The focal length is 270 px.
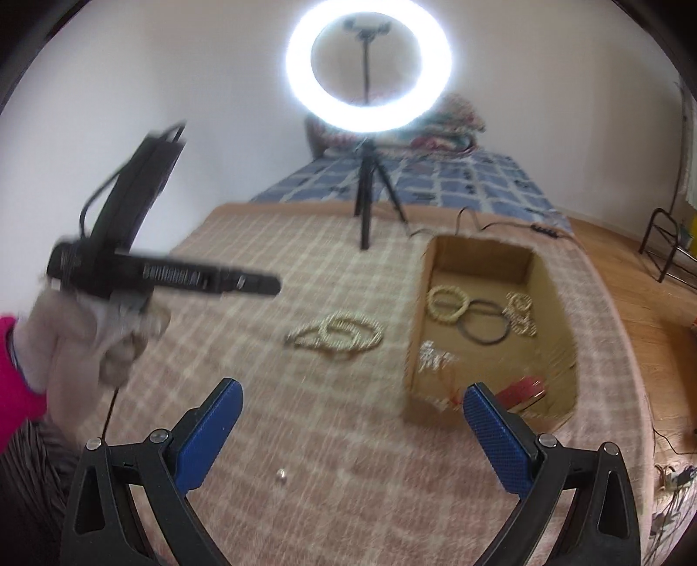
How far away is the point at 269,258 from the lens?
479 millimetres

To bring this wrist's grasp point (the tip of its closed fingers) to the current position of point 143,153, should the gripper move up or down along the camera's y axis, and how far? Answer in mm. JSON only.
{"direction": "up", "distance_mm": 130}

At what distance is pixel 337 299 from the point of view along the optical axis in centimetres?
37.7

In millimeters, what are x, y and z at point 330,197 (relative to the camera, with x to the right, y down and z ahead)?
(-57, -294, 711)

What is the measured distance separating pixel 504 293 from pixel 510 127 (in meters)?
1.452

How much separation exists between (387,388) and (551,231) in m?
0.534

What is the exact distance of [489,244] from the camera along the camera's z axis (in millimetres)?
348

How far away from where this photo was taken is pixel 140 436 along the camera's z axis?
0.752 feet

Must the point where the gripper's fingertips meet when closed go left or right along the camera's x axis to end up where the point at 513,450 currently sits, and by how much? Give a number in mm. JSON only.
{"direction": "right", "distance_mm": 50}

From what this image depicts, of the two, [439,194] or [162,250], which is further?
[439,194]

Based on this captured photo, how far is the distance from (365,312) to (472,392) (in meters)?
0.258

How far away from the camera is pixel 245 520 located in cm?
17.1

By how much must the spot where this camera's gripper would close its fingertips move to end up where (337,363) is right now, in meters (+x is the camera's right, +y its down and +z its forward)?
(-0.016, 0.032, 0.170)

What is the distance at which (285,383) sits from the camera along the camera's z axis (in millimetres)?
284

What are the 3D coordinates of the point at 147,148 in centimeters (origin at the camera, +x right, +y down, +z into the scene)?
(-12.8, -9.7, 11.2)

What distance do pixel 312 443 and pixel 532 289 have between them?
1.139 ft

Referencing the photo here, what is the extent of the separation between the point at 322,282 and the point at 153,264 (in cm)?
30.0

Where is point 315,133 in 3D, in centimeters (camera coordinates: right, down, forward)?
(-17.5, -83.4, 112.9)

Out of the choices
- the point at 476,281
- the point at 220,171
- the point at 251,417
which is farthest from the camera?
the point at 220,171

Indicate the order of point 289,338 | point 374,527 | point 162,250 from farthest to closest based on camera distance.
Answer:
point 162,250, point 289,338, point 374,527

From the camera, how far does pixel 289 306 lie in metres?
0.376

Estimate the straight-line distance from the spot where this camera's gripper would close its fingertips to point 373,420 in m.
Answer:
0.141

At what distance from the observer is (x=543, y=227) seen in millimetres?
496

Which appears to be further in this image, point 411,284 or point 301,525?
point 411,284

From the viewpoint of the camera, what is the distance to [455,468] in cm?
19.6

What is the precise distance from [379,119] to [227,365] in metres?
0.430

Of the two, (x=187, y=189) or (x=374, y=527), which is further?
(x=187, y=189)
